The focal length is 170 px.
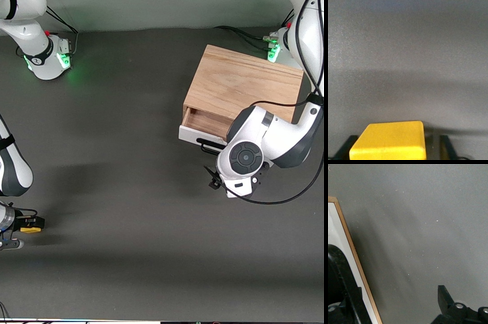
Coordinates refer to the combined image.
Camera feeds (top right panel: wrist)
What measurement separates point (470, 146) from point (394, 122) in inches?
2.82

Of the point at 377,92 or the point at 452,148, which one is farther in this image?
the point at 377,92

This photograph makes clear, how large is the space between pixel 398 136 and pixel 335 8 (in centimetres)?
11.6

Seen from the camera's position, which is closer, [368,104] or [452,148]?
[452,148]

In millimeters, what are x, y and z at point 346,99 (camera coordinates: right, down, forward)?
(-54, 17, 152)

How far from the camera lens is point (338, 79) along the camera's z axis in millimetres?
151

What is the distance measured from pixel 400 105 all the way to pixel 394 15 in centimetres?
7.6

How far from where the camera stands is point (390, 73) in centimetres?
14.8

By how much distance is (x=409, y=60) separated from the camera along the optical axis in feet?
0.481

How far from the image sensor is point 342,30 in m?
0.146

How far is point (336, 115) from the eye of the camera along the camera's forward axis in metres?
0.154

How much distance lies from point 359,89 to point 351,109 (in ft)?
0.063

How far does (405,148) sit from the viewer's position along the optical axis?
0.103 m

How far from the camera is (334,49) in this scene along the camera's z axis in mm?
148

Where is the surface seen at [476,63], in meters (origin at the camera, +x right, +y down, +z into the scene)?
(0.057, -0.014, 0.145)

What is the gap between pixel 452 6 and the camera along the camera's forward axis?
141 millimetres
